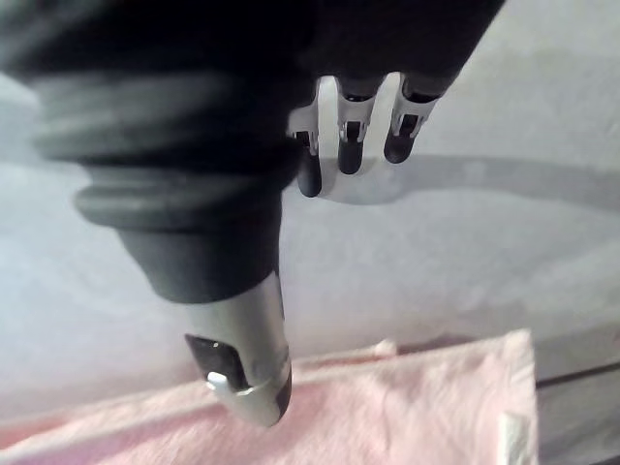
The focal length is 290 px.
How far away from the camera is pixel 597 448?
33.9cm

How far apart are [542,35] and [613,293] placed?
0.24m

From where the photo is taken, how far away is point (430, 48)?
0.07 metres

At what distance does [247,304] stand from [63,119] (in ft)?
0.15

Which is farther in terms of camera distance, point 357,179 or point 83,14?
point 357,179

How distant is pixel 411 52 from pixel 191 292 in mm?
71

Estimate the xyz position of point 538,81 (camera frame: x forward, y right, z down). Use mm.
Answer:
(186, 152, -103)

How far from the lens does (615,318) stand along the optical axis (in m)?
0.27

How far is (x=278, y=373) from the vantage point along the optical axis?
83 mm

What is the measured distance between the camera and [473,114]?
0.594 ft

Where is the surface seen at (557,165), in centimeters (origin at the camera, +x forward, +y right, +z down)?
(20.7, 18.3, -5.5)

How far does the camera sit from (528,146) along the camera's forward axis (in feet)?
0.65

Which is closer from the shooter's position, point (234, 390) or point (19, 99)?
point (234, 390)

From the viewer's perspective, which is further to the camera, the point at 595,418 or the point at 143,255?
the point at 595,418

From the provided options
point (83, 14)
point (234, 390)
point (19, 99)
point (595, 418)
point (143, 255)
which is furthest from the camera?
point (595, 418)

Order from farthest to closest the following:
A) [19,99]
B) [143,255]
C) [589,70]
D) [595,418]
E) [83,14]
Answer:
[595,418], [589,70], [19,99], [143,255], [83,14]

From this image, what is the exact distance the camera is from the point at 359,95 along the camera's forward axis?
0.11 m

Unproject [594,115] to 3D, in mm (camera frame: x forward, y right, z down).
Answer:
(204, 209, -90)

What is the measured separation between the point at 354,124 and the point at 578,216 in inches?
8.43

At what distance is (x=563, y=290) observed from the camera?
0.24 metres

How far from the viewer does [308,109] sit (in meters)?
0.12

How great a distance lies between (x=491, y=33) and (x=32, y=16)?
0.22 m
